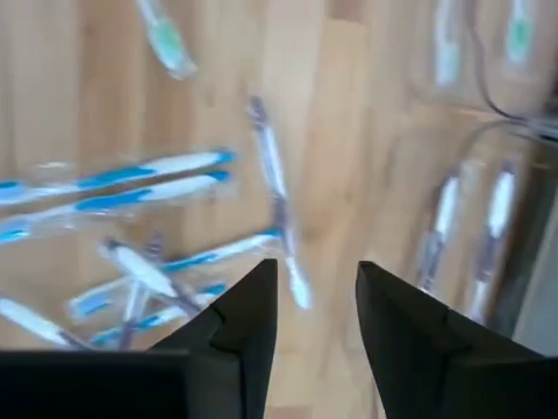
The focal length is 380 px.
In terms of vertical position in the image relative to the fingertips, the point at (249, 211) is further up.
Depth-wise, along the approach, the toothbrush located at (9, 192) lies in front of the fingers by 17.1 cm.
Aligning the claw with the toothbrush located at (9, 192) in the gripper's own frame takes 21.4 cm to the left and 3.0 cm down.
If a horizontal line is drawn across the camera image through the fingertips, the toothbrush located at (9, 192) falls above it.
